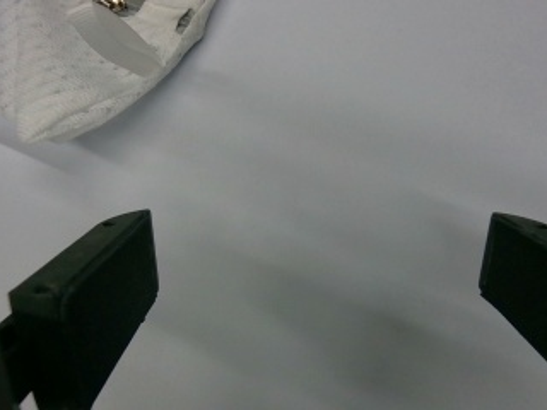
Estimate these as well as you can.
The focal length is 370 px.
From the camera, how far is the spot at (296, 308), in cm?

13.5 centimeters.

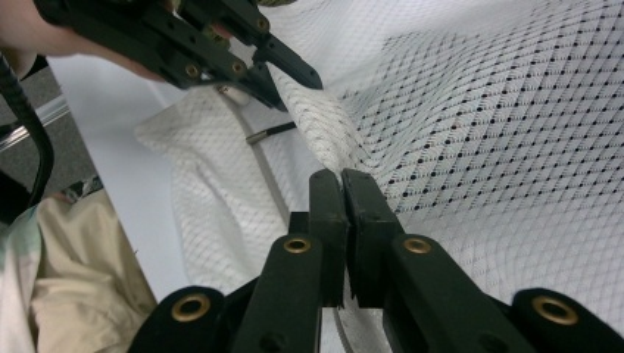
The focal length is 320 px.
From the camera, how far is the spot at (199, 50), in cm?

15.2 centimeters.

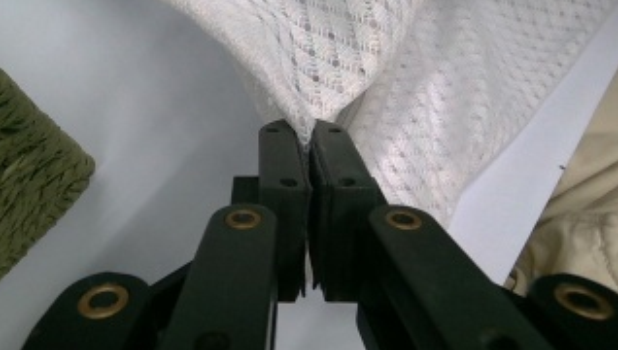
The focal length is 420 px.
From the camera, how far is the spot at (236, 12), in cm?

11.9 centimeters.

